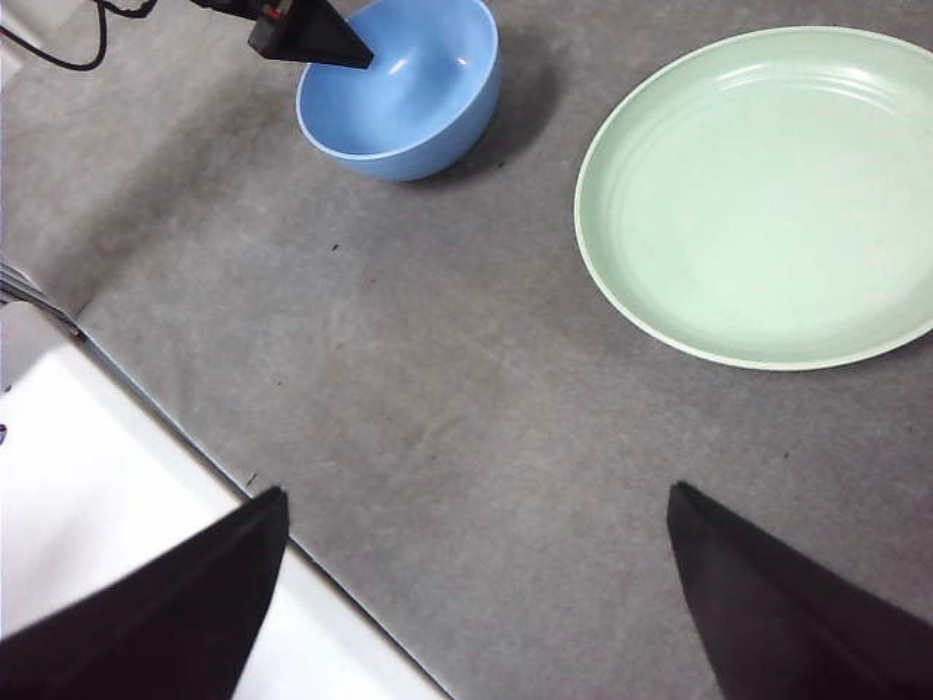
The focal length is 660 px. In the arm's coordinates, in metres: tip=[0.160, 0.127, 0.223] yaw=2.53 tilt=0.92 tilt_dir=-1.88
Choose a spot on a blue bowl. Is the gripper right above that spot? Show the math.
Blue bowl: at (397, 120)
Where the gripper would land: (640, 618)
Error right in the image ≈ -0.128 m
Error up in the image ≈ 0.325 m
Image right, in the arm's axes = (cos(yaw), sin(yaw)) = (cos(2.53), sin(2.53)) = (-0.819, 0.574)
Image up, in the arm's axes = (-sin(yaw), cos(yaw)) = (-0.574, -0.819)
Move = error right × image right + error up × image up = -0.128 × (-0.819, 0.574) + 0.325 × (-0.574, -0.819) = (-0.082, -0.340) m
Target = tip + move = (0.160, 0.127) + (-0.082, -0.340) = (0.078, -0.213) m
Distance to move = √((-0.082)² + (-0.340)²) = 0.350 m
Lined up (within 0.02 m)? 0.350 ≥ 0.02, so no
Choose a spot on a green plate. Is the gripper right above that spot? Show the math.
Green plate: at (752, 207)
Where the gripper would land: (640, 618)
Error right in the image ≈ 0.083 m
Error up in the image ≈ 0.201 m
Image right, in the arm's axes = (cos(yaw), sin(yaw)) = (cos(2.53), sin(2.53)) = (-0.819, 0.574)
Image up, in the arm's axes = (-sin(yaw), cos(yaw)) = (-0.574, -0.819)
Move = error right × image right + error up × image up = 0.083 × (-0.819, 0.574) + 0.201 × (-0.574, -0.819) = (-0.183, -0.117) m
Target = tip + move = (0.160, 0.127) + (-0.183, -0.117) = (-0.023, 0.010) m
Distance to move = √((-0.183)² + (-0.117)²) = 0.217 m
Lined up (within 0.02 m)? 0.217 ≥ 0.02, so no
